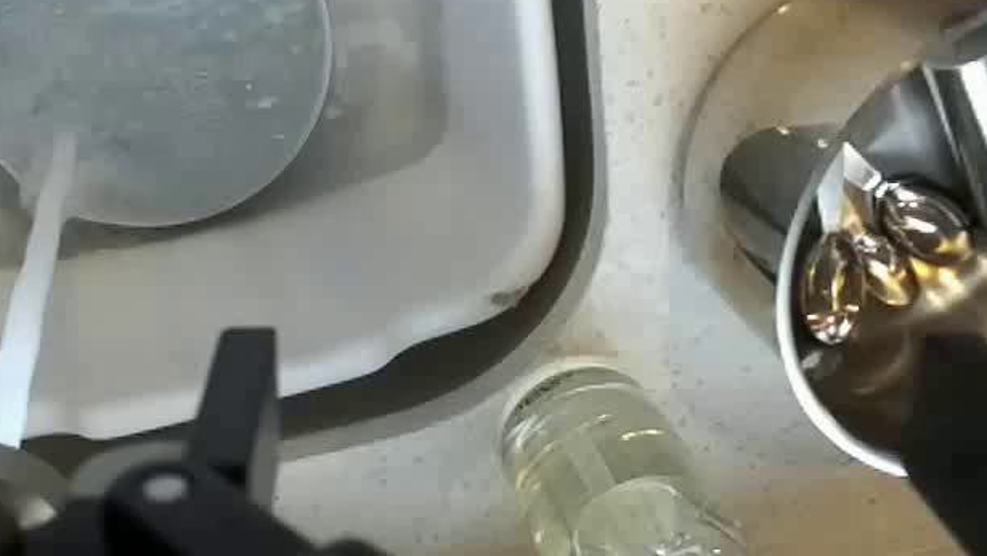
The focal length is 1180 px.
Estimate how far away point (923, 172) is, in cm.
47.3
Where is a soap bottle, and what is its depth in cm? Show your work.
Pixel: (618, 506)
Opposite edges: (535, 555), (697, 480)
Size in pixels = √((697 − 535)² + (555 − 480)²) = 179 px
True size ≈ 6.5 cm
Distance from the camera = focal length × true size / size in pixels = 1180 × 6.5 / 179 = 42.8 cm
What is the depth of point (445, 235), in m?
0.546
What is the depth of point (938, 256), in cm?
47.4
